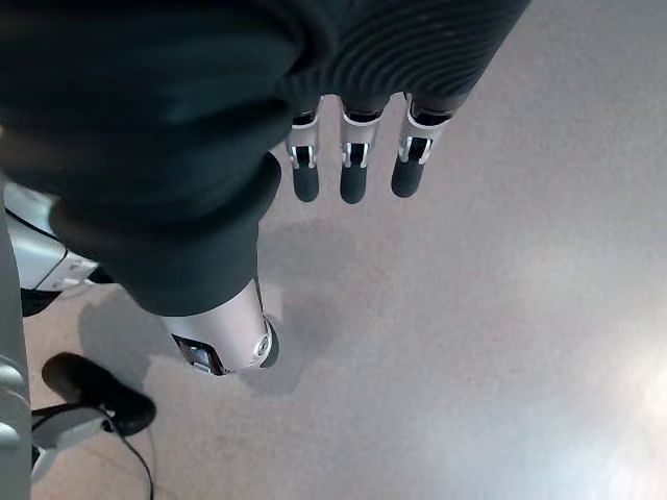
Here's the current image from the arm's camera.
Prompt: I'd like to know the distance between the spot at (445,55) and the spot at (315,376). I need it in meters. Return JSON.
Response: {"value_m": 0.546}

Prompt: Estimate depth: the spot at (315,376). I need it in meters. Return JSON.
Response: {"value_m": 0.566}

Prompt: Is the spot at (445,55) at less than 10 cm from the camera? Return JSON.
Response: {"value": true}

